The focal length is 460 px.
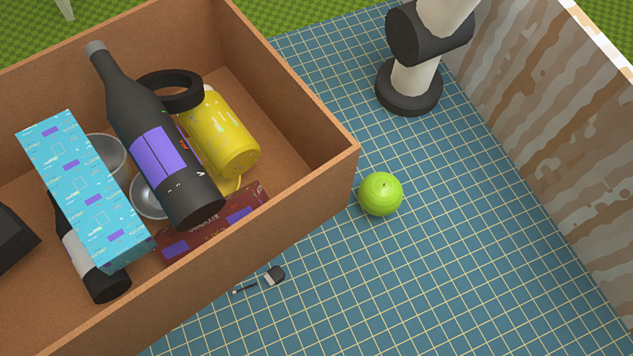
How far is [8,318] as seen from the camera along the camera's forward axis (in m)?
0.717

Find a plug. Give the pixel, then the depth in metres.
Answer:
[275, 275], 0.746 metres

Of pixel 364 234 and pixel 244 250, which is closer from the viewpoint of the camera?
pixel 244 250

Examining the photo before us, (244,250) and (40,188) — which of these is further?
(40,188)

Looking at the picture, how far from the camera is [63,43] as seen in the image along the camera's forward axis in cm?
67.8

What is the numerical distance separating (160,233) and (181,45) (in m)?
0.339

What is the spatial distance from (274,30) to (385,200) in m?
1.670

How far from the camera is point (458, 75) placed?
92.8cm

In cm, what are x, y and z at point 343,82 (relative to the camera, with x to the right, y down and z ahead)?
(5.5, -19.3, 93.3)

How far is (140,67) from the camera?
31.63 inches

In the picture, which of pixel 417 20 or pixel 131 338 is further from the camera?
pixel 417 20

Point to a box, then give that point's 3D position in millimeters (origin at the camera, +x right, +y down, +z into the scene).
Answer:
[198, 235], at (-181, 89, 706)

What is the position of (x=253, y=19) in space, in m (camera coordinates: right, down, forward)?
(-0.305, -0.774, 2.237)

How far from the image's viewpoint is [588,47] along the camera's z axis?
2.028ft

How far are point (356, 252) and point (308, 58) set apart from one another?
1.386 feet

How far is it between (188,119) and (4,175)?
347 millimetres

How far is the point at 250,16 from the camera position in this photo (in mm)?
2245

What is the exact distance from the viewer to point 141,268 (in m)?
0.757

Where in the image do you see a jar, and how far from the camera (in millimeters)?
(220, 135), 726 millimeters

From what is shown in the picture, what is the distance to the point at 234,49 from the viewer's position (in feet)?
2.707
